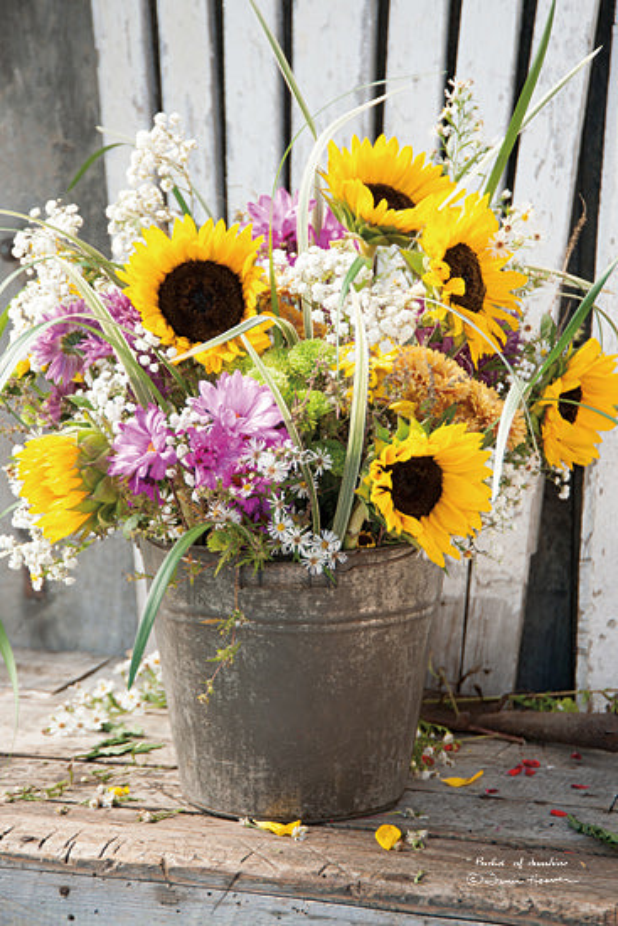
1. Measure the ornamental grass blade at (354, 421) to the galvanized metal bucket at (298, 682), straight line. [cm]
25 cm
2. What's the depth to the purple aster flower at (287, 223)? [cm]
141 cm
3. Can you estimate how far the purple aster flower at (287, 223) is from the sunflower dark center at (201, 300)? [cm]
21 cm
4. So is the ornamental grass blade at (354, 421) further from the camera than 80 cm, would you say? True or false?
True
